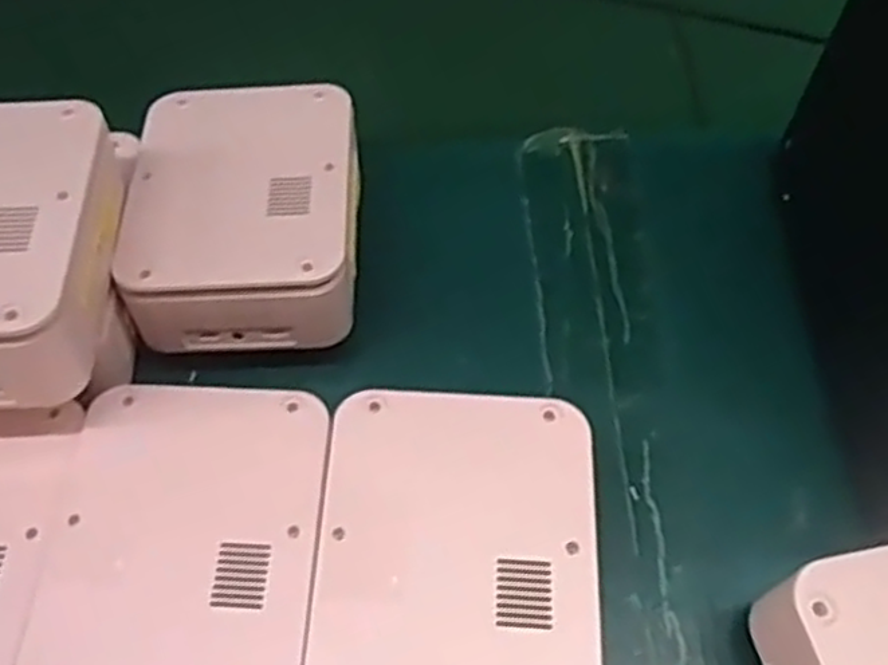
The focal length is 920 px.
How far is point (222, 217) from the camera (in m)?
0.401
